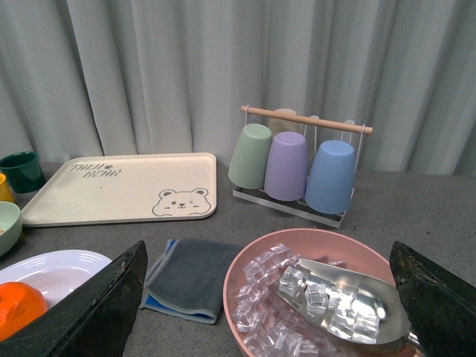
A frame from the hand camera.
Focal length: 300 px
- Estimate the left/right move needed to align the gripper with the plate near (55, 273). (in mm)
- 280 millimeters to the left
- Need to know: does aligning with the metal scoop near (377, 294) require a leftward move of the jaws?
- no
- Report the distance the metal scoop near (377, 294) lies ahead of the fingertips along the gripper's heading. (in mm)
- 130 millimeters
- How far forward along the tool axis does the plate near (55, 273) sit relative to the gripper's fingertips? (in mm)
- 232 millimeters
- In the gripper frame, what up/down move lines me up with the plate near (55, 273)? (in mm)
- 265 millimeters down
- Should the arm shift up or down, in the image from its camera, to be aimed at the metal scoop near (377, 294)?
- down
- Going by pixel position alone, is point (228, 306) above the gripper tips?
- no
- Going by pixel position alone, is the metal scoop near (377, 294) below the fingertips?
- yes
